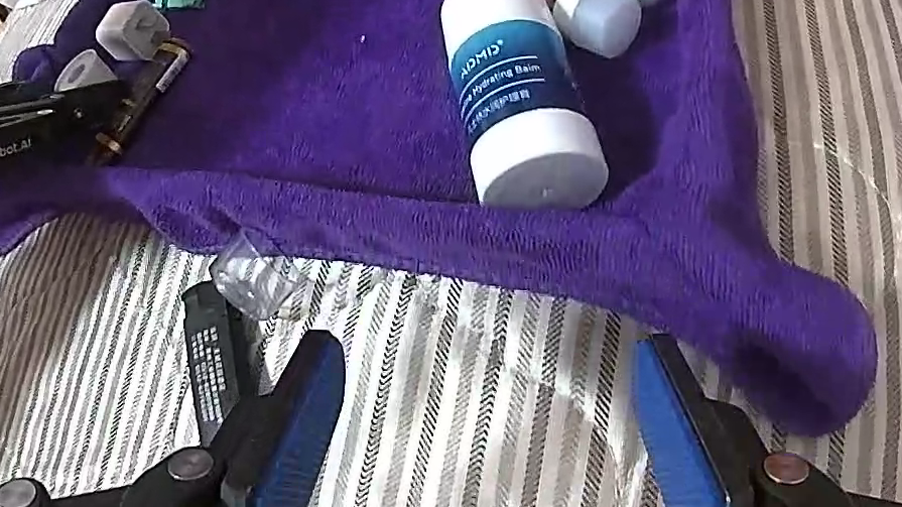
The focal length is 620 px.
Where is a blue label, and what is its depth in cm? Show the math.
Pixel: (512, 68)
Edge pixels: (456, 92), (566, 59)
Apparent size = sqrt((566 - 456)**2 + (92 - 59)**2) = 115 px
Physical size ~ 3.3 cm
Distance = focal length * physical size / apparent size = 620 * 3.3 / 115 = 17.8 cm
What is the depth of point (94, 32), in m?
0.292
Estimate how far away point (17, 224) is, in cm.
26.0
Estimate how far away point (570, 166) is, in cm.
15.7
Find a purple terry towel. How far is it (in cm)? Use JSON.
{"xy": [310, 127], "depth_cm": 22.7}
